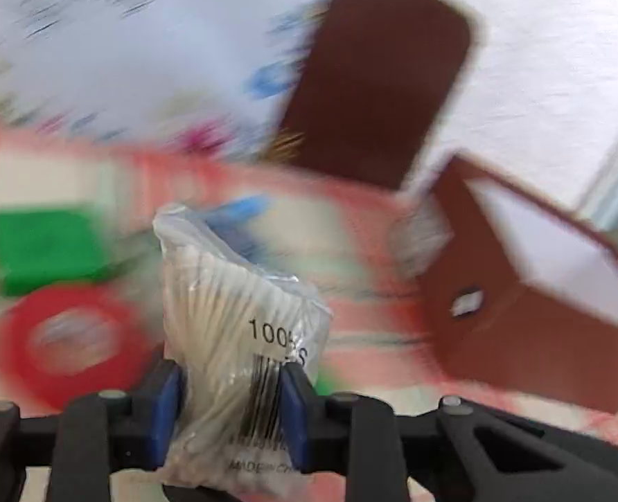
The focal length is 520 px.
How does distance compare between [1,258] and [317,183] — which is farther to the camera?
[317,183]

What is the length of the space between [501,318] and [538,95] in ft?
1.507

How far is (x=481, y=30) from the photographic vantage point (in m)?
0.552

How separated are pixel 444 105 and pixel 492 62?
101 mm

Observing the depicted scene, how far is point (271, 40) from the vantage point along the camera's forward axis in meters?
0.440

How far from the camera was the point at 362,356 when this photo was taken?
359 mm

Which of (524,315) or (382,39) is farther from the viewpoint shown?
(382,39)

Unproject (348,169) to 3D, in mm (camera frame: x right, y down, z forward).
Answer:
(45, -91, 575)

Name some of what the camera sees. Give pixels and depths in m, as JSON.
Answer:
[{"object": "cotton-swab bag", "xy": [234, 335], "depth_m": 0.144}]

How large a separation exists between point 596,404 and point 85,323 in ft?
1.496

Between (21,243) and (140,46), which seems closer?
(21,243)

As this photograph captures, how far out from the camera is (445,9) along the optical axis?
1.622 ft

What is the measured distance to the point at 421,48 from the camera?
0.511 metres

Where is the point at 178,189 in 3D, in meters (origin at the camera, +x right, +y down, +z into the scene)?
(-0.105, -0.050, 0.407)

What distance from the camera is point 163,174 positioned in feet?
1.361

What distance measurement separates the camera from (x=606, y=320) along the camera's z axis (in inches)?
13.55

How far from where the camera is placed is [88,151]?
1.289 ft

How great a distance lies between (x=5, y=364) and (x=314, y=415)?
0.168 metres
